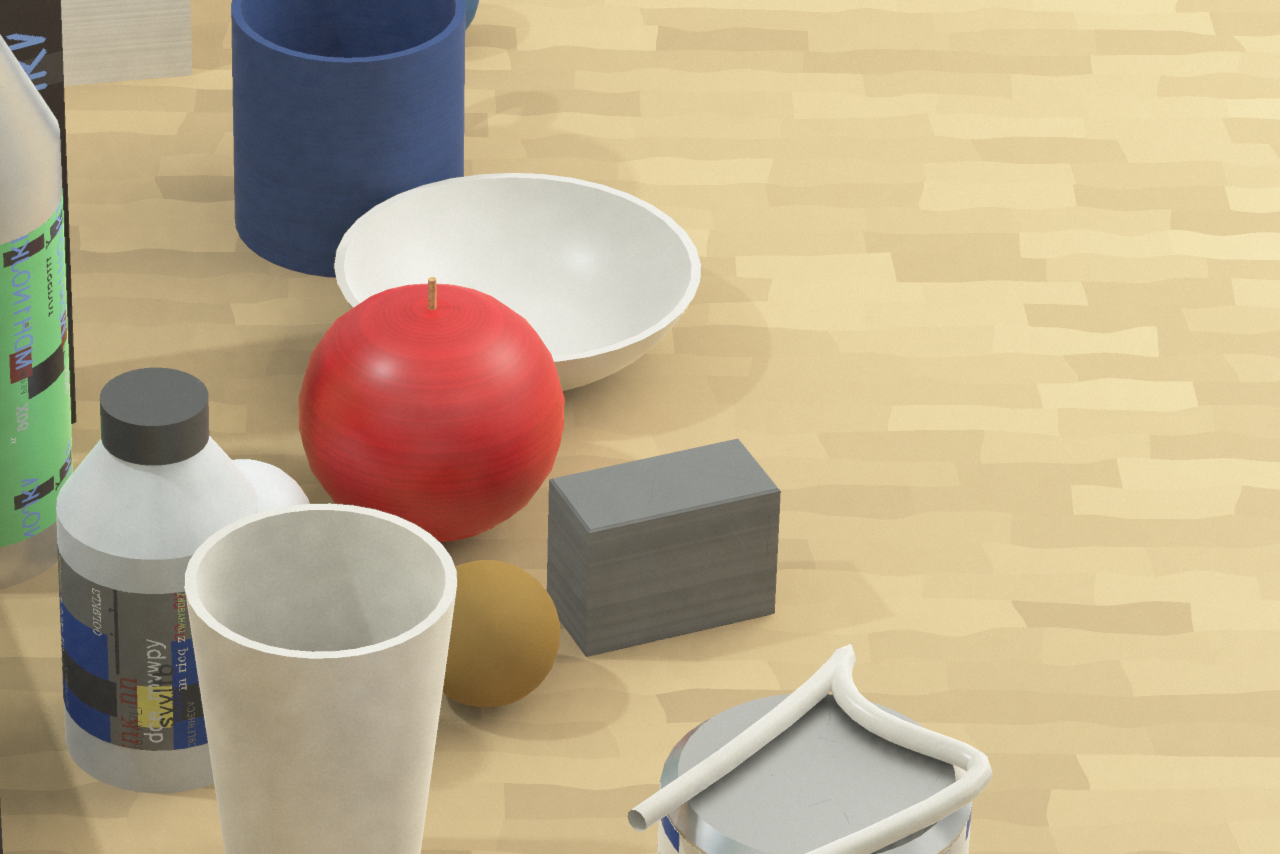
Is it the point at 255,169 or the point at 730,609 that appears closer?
the point at 730,609

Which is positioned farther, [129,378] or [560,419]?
[560,419]

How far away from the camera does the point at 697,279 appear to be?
1687 mm

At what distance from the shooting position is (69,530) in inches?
57.89

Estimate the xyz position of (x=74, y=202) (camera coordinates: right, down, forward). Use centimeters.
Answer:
(-19.0, -7.5, 177.8)

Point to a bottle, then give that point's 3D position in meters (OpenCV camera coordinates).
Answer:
[140, 581], at (-0.138, 0.043, 1.465)

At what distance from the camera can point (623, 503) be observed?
1552 mm

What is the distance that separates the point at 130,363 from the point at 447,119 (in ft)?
0.437

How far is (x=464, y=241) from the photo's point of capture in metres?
1.735

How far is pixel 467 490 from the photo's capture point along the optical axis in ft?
5.171

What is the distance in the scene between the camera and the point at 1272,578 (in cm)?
161.0

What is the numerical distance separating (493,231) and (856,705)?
0.495 metres

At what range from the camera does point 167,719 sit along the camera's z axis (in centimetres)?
149.0

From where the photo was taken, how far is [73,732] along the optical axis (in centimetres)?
151.0

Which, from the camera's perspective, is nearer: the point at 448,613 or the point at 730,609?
the point at 448,613

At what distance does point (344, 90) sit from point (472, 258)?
0.073m

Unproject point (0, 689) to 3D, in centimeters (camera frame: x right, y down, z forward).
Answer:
(-18.6, 7.6, 154.4)

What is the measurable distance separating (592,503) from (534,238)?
205 mm

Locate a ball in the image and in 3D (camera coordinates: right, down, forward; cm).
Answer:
(499, 635), at (-4.0, 6.0, 151.6)
